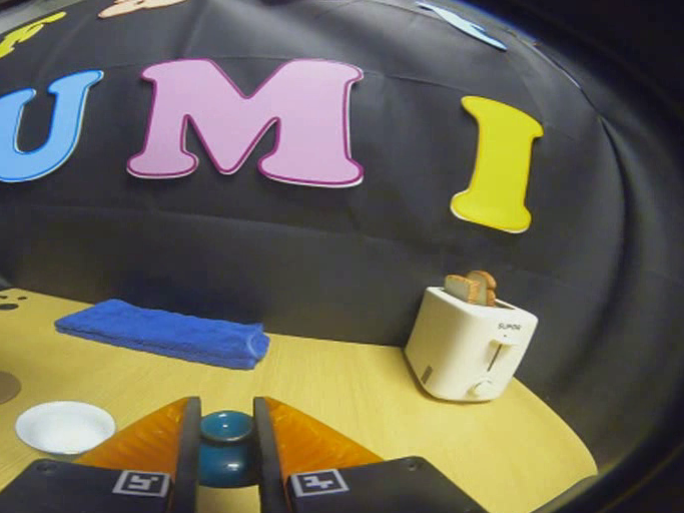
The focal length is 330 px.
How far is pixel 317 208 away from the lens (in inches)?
20.14

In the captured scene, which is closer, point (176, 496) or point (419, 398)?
point (176, 496)

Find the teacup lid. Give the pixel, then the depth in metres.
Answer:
(225,447), 0.094 metres

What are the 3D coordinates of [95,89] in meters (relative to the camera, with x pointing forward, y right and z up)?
(0.410, -0.429, 0.403)

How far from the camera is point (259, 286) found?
53.7cm

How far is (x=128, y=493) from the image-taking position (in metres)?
0.041

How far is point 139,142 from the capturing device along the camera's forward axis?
444 millimetres

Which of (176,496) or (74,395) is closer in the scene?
(176,496)

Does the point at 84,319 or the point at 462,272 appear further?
the point at 462,272

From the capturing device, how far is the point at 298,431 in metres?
0.101

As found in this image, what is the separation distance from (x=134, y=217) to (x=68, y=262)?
202 millimetres

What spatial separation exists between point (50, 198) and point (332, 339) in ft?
2.135

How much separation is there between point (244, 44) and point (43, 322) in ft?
2.323

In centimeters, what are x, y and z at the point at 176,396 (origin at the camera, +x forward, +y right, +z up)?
(29.8, -18.0, -18.5)

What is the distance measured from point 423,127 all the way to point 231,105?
1.062 feet

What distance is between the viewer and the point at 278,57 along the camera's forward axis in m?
0.465

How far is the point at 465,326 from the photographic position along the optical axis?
0.380 m

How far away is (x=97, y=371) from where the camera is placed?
294 mm
